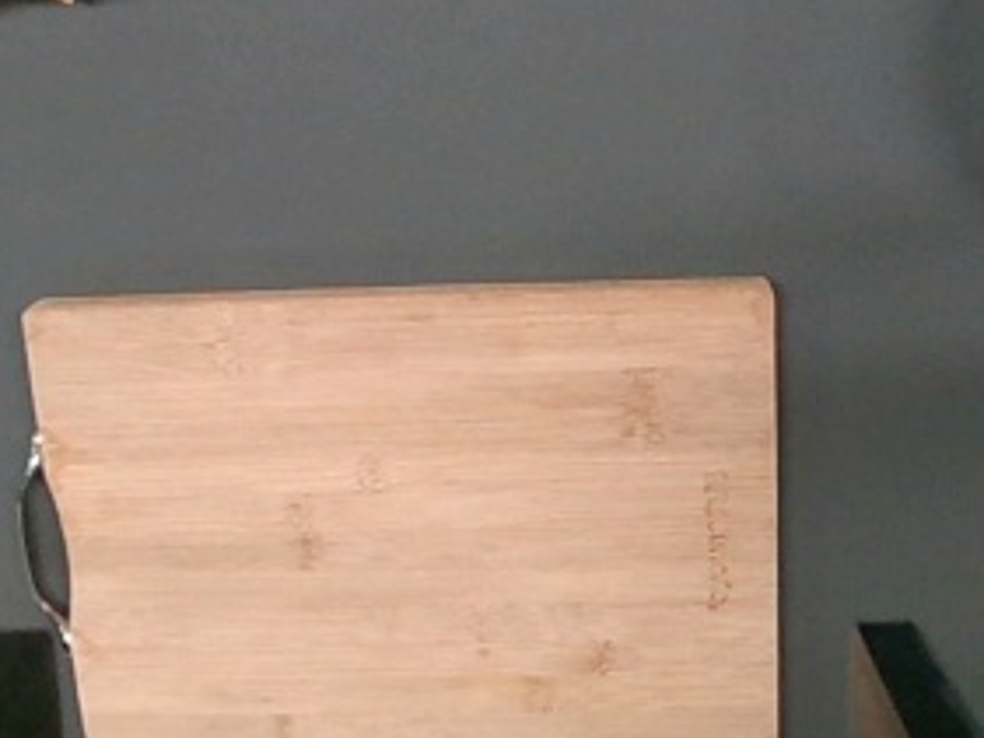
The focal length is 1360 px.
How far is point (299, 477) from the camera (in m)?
0.61
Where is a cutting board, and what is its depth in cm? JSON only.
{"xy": [390, 533], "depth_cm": 61.6}
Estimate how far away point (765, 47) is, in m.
0.57
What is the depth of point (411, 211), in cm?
59.4
